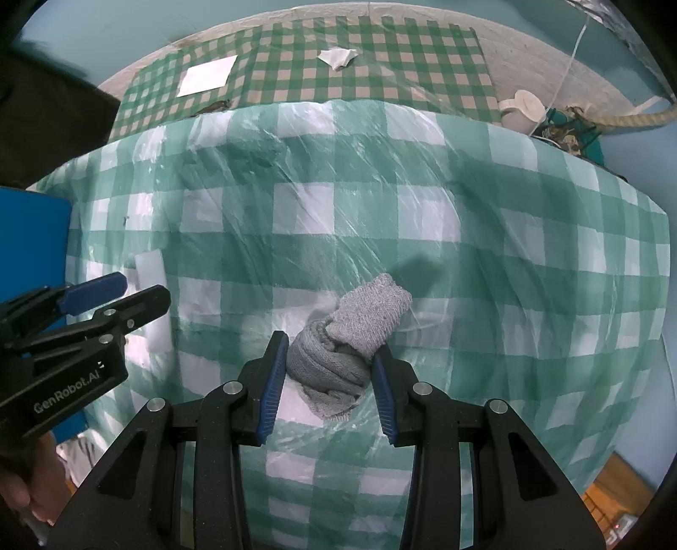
the surface at 367,337 depth (from camera) - 10.5 centimetres
the surface at 232,363 observed depth - 14.8 centimetres
depth reading for the surface at 368,111 - 13.0 centimetres
the surface at 456,67 camera range - 40.6 centimetres
true distance the surface at 236,239 to the surface at 456,67 - 63.0 centimetres
the surface at 353,419 observed depth - 13.7 centimetres
camera depth of the surface at 356,316 - 11.0 centimetres
depth to the surface at 236,239 - 14.5 centimetres
